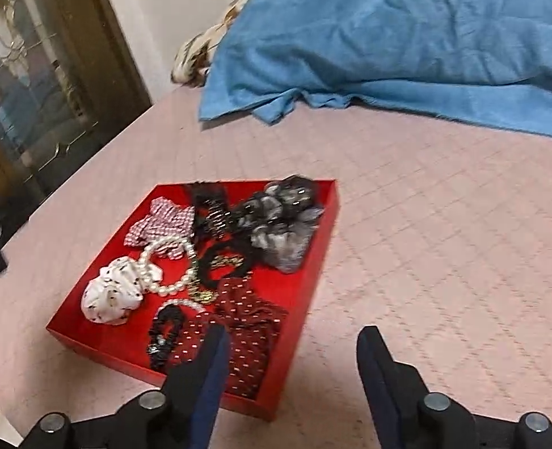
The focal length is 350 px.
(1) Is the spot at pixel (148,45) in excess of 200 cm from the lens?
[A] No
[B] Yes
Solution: A
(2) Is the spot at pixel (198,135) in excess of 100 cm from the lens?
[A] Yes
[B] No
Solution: B
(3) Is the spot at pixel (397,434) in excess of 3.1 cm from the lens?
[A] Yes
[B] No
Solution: A
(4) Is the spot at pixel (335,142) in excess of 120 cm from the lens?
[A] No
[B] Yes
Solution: A
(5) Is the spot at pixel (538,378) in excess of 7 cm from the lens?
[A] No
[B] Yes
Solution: B
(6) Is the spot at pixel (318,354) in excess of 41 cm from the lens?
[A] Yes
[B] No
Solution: B
